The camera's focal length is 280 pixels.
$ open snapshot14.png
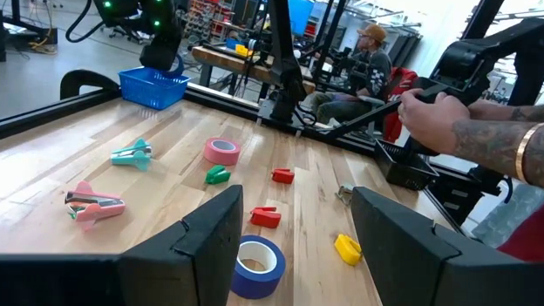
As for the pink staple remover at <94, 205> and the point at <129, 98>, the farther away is the point at <129, 98>.
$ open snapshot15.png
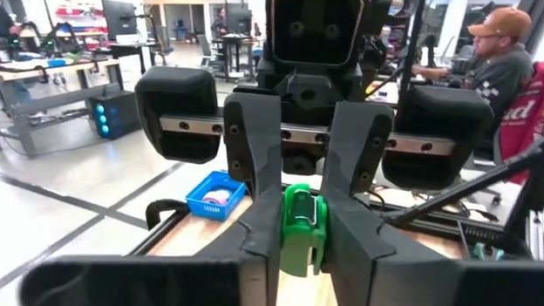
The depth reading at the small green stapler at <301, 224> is 8.9 cm.
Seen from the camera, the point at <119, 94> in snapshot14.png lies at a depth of 66.6 cm.
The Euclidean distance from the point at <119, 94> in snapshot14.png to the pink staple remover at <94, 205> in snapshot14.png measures 44.0 cm.
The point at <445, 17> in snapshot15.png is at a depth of 384.3 cm.
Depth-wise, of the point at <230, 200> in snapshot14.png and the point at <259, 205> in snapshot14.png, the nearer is the point at <230, 200> in snapshot14.png.
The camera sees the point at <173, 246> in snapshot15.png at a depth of 65.3 cm.
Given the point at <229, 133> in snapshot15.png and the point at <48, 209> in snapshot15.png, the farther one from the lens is the point at <48, 209> in snapshot15.png.
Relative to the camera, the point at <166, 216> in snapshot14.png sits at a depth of 35.2 cm.
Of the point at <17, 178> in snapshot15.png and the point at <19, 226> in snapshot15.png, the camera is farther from the point at <17, 178> in snapshot15.png.
